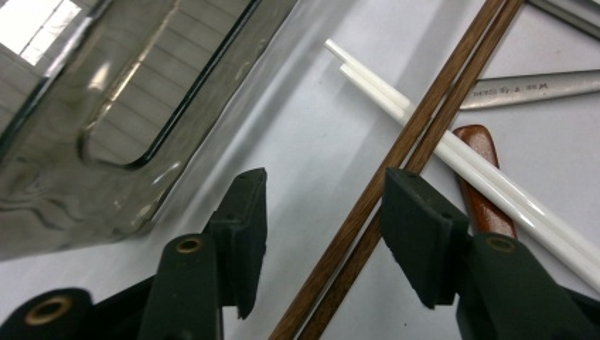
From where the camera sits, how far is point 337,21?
0.472 ft

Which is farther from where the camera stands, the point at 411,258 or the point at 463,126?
the point at 463,126

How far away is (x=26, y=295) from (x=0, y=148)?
110mm

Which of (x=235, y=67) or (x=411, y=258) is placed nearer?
(x=411, y=258)

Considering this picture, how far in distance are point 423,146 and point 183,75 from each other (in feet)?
0.365

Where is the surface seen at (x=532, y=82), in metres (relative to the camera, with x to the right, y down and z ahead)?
(0.101, -0.038, 0.132)

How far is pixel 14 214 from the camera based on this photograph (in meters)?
0.070

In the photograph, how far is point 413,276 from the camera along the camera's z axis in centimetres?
7.9

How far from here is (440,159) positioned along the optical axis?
13.3cm

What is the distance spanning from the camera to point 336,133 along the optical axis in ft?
0.447

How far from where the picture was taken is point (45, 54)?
0.146 meters

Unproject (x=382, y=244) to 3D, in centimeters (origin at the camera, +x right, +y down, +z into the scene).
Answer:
(3.5, 3.1, 12.9)

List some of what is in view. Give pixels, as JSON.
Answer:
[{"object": "brown chopsticks", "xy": [396, 166]}]

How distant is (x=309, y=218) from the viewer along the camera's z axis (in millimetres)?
131

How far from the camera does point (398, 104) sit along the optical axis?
13.2cm

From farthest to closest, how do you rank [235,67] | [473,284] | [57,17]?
[57,17] > [235,67] > [473,284]

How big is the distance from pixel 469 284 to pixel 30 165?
9.9cm

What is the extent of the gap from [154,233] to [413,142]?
115mm
